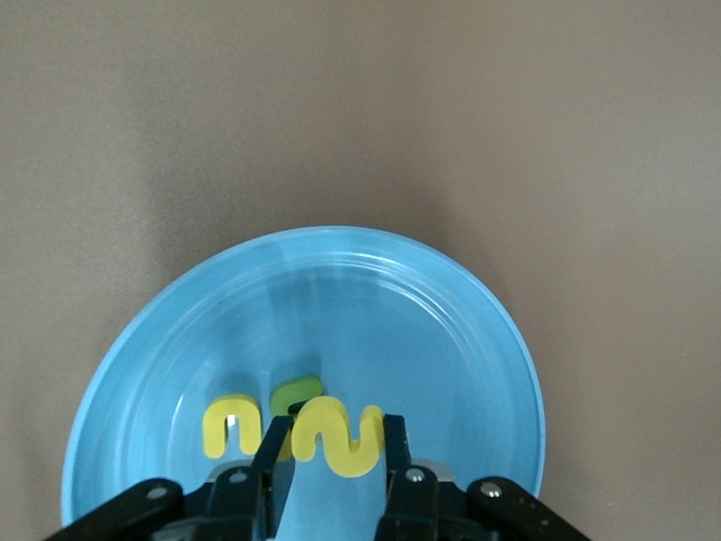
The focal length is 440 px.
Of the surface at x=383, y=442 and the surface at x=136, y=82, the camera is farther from the surface at x=136, y=82.
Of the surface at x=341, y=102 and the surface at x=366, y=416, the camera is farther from the surface at x=341, y=102.
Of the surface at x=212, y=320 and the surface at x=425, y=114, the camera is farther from the surface at x=425, y=114.
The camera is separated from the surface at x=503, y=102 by 22 centimetres.
